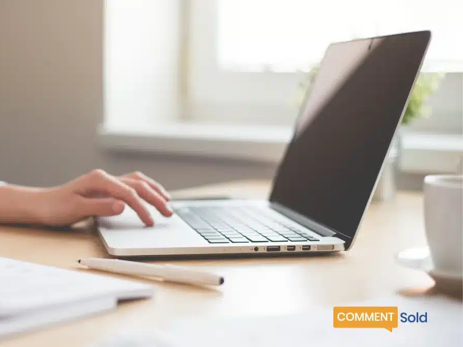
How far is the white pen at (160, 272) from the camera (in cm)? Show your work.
Edge pixels: (78, 260), (224, 281)
Physical size across the view: about 13.2 cm
Size in pixels = sqrt((224 - 78)^2 + (281 - 260)^2) = 148 px
Focal length: about 720 px
Distance from the camera = focal length * physical size / size in pixels = 720 * 13.2 / 148 = 64.2 cm
